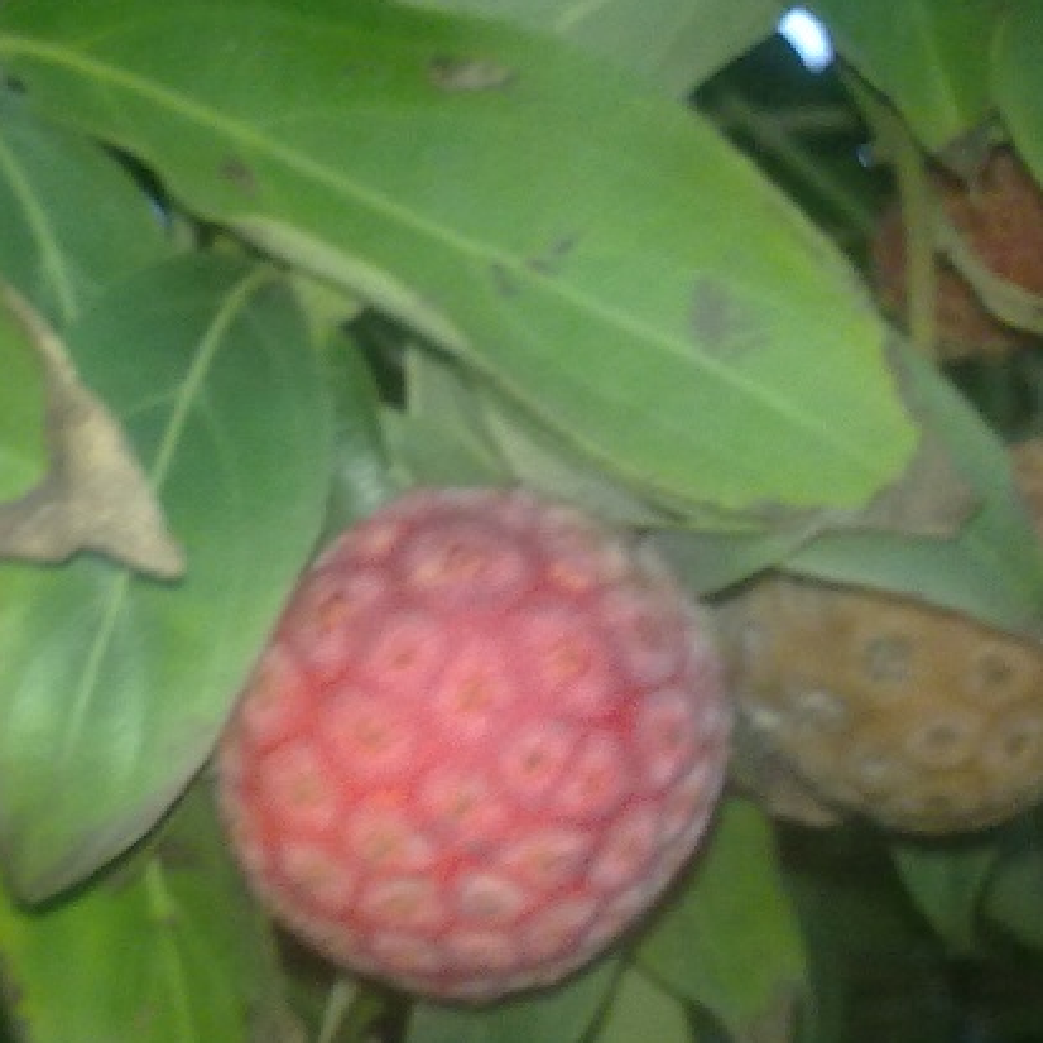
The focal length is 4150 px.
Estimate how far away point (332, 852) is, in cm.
26.1
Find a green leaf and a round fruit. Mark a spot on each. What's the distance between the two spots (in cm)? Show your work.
Green leaf: at (443, 226), depth: about 25.3 cm
Round fruit: at (473, 743), depth: about 25.8 cm
Offset across the image: about 3.2 cm
Depth offset = 25.8 - 25.3 = 0.5 cm
Straight-line distance = sqrt(offset across the image^2 + depth offset^2) = sqrt(3.2^2 + 0.5^2) = 3.2 cm
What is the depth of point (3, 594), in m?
0.248
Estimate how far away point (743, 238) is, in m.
0.249
